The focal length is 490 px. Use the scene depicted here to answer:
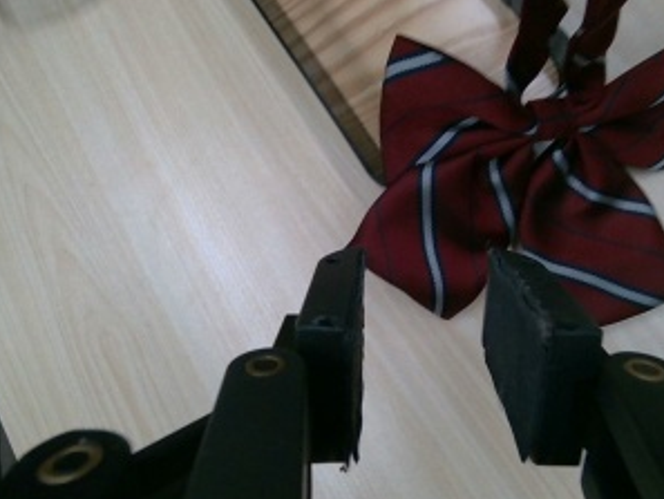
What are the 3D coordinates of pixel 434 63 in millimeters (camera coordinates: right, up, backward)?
(36, 64, -164)

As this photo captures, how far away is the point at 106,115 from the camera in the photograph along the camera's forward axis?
27.2cm

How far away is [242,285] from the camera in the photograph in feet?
0.799

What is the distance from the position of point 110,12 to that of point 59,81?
0.048m

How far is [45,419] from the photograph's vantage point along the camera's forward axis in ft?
0.853

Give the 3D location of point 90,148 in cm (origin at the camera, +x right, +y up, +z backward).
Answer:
(-12.8, 5.4, -27.2)

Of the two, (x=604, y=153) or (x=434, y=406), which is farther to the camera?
(x=434, y=406)

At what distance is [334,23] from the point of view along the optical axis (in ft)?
0.776

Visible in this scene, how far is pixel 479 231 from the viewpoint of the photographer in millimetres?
199

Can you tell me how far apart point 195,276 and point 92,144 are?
0.095 metres

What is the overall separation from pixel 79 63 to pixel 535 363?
0.294m

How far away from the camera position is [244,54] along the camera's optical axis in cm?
25.6

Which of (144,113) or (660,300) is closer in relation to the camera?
(660,300)

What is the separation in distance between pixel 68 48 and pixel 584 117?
10.67 inches

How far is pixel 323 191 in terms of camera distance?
0.239m

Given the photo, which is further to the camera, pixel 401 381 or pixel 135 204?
pixel 135 204

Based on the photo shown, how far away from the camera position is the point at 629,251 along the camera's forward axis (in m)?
0.195
